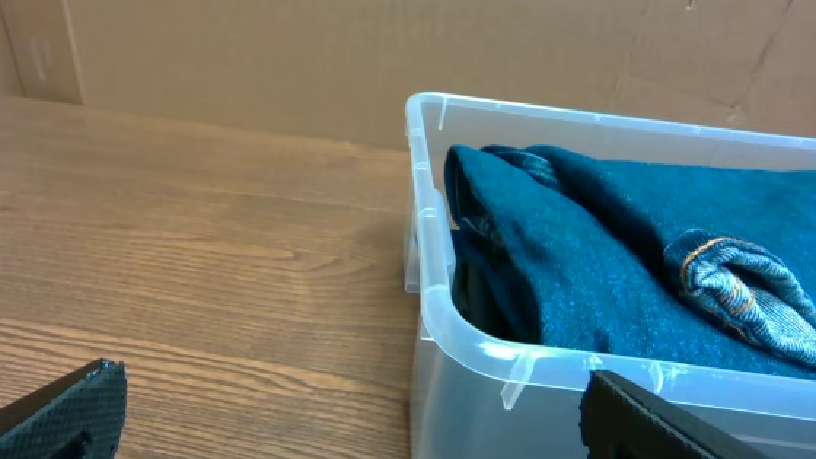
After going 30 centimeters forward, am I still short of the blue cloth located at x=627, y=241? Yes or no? no
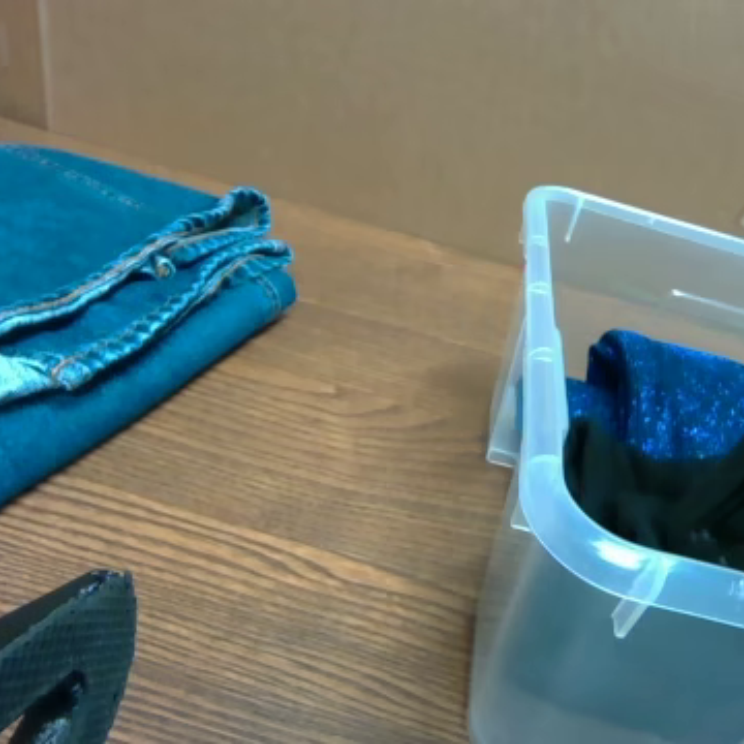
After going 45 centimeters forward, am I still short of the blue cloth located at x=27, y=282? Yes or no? no
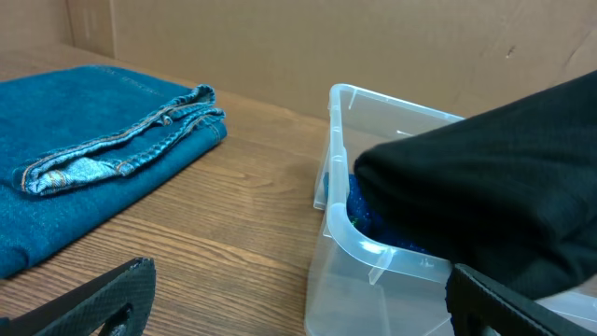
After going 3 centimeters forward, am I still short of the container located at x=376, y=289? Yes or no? yes
